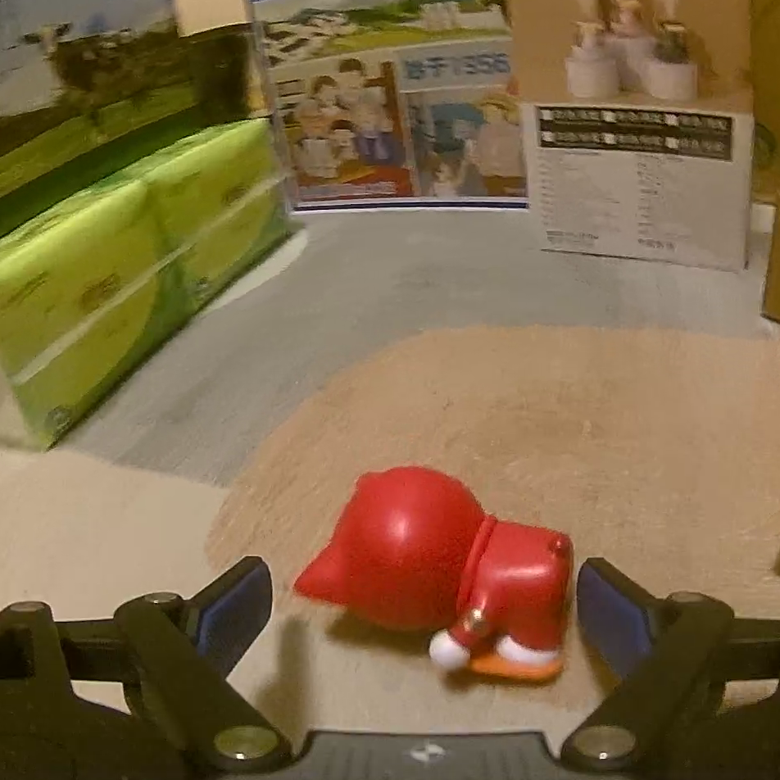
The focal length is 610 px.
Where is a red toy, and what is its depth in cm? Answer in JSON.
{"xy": [412, 555], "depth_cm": 13.0}
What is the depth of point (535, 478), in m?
0.209
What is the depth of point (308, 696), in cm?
15.4
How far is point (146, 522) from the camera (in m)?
0.217
